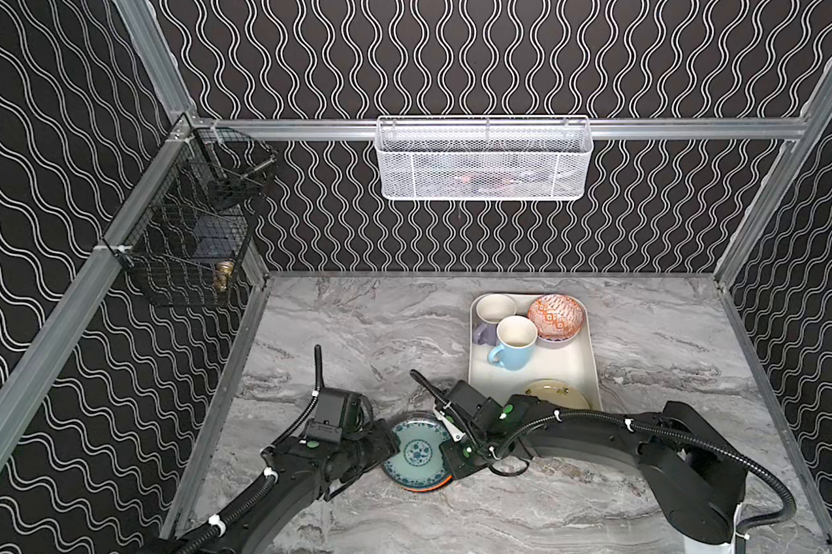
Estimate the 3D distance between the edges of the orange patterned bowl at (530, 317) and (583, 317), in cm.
11.4
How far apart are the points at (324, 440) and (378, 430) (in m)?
0.124
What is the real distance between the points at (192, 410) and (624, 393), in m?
0.881
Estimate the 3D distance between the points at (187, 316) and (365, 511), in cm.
51.8
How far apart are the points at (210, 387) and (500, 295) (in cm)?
65.8
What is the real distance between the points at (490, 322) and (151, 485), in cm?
68.6
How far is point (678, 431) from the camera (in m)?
0.540
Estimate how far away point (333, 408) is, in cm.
69.6
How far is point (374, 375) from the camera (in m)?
1.041
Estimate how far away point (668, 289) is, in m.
1.200
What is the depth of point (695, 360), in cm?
107.0
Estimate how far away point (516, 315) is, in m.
1.033
